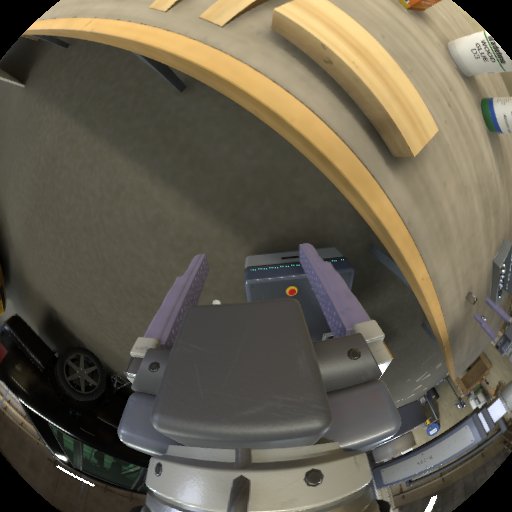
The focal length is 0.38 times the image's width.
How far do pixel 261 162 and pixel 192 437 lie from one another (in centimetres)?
91.1

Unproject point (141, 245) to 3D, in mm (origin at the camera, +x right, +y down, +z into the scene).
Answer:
(-648, -59, 968)

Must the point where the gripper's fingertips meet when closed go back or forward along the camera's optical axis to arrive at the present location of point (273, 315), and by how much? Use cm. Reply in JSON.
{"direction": "back", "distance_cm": 12.4}

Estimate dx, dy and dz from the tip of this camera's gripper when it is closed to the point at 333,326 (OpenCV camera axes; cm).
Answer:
(4.2, 3.5, -8.0)

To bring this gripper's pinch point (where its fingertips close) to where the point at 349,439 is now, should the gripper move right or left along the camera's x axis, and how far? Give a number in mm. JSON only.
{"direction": "right", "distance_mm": 25}

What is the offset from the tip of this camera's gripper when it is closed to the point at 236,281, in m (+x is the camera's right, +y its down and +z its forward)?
(-0.107, 0.141, 0.907)

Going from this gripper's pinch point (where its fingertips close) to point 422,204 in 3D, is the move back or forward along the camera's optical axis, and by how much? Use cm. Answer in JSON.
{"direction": "forward", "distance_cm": 3.6}

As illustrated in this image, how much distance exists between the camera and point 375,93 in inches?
4.61

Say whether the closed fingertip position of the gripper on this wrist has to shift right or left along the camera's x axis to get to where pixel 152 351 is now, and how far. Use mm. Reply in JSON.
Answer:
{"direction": "left", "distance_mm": 36}

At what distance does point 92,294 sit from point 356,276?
191.2 cm

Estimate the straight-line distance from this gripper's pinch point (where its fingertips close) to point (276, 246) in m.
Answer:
0.829

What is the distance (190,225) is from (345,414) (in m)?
0.982

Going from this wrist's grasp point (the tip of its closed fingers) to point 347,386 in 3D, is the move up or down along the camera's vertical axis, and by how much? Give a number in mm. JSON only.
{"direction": "down", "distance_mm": 36}

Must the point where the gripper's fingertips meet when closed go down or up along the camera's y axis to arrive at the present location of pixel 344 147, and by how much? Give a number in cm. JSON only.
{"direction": "up", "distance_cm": 12.2}

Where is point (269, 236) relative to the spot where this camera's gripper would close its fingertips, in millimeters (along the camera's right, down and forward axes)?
(70, -99, 797)

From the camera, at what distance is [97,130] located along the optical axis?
660 mm

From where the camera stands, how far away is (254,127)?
73.8cm

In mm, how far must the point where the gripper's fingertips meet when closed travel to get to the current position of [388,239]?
219

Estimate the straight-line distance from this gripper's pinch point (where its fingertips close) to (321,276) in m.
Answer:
0.070

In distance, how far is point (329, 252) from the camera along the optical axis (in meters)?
0.910
